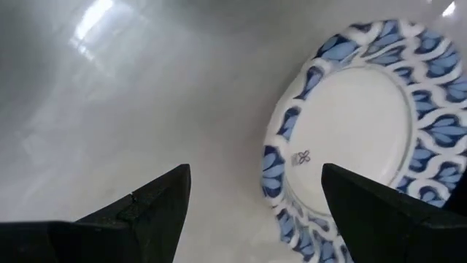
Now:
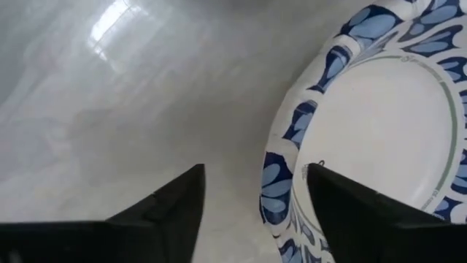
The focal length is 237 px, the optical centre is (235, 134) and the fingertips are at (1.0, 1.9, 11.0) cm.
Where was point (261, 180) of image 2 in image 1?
[261, 165]
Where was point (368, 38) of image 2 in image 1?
[336, 59]
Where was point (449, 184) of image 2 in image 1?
[408, 165]
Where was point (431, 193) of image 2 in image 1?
[394, 173]
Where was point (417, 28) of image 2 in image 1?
[373, 48]
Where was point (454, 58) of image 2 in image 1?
[404, 67]
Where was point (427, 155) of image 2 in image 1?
[390, 143]
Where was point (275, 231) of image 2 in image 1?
[273, 202]
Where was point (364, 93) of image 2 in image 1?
[338, 95]
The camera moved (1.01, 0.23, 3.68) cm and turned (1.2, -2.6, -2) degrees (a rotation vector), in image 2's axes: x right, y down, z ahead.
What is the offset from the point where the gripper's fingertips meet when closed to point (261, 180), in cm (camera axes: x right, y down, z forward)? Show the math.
In image 1: (261, 165)
Lens distortion: small
Corrected for the turn = (261, 165) rotated by (-1.2, 2.6, 2) degrees = (271, 171)
Shift in x = 271 - 261 = 10 px
Pixels from centre = 271 - 235 = 36 px
Depth = (focal length · move right - pixels from centre · move ahead) / shift = (237 · 1.01 - 36 · 3.68) / 10 = (239.37 - 132.48) / 10 = 106.89 / 10 = 10.7 cm
Right of the camera = (x - centre x) · depth / focal length = (261 - 235) · 10.7 / 237 = 1.2 cm
Down from the camera = (y - centre y) · depth / focal length = (180 - 134) · 10.7 / 237 = 2.1 cm
Offset = (right, down, depth) - fingertips = (1.2, 2.1, 10.7) - (1.0, 1.9, 11.0) = (0.2, 0.2, -0.3) cm
Between the fingers? yes
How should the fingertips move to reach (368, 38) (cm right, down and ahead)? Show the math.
In image 1: (336, 59)
Lens distortion: small
Corrected for the turn = (336, 59) rotated by (-1.2, 2.6, 2) degrees = (351, 67)
Shift in y = 67 - 38 = 29 px
Pixels from centre = 67 - 134 = -67 px
Depth = (focal length · move down - pixels from centre · move ahead) / shift = (237 · 0.23 - (-67) · 3.68) / 29 = (54.51 - (-246.56)) / 29 = 301.07 / 29 = 10.4 cm
Right of the camera = (x - centre x) · depth / focal length = (368 - 235) · 10.4 / 237 = 5.8 cm
Down from the camera = (y - centre y) · depth / focal length = (38 - 134) · 10.4 / 237 = -4.2 cm
Offset = (right, down, depth) - fingertips = (5.8, -4.2, 10.4) - (1.0, 1.9, 11.0) = (4.8, -6.1, -0.6) cm
Between the fingers? no
